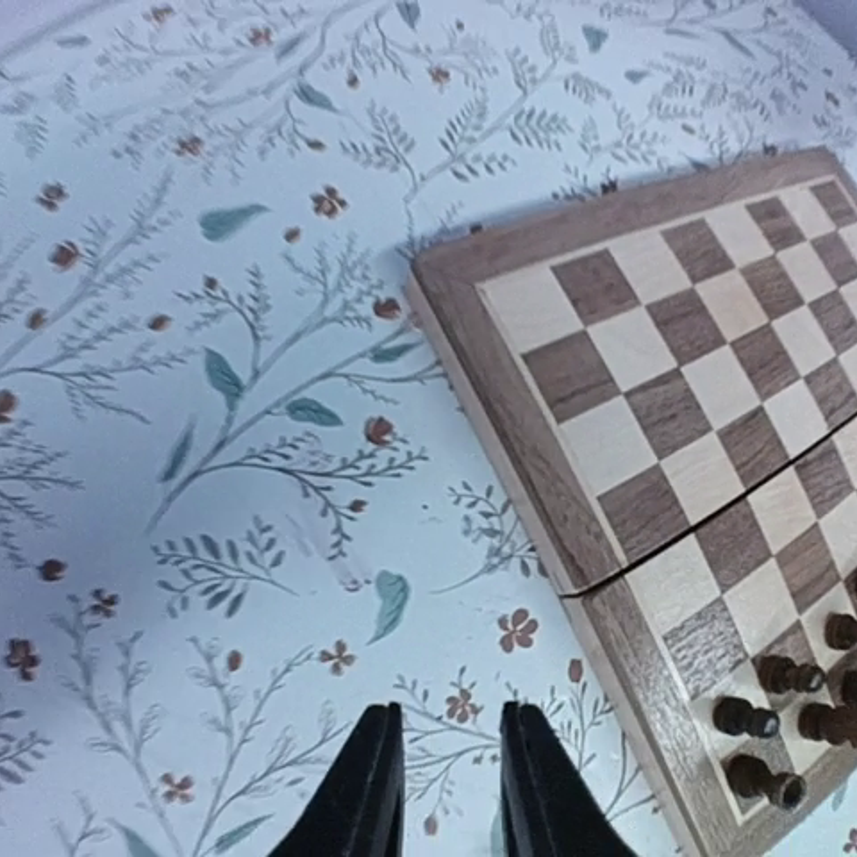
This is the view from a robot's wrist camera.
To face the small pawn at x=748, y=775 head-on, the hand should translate 113 mm to the right and 117 mm down.
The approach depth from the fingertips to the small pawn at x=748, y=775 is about 49 mm.
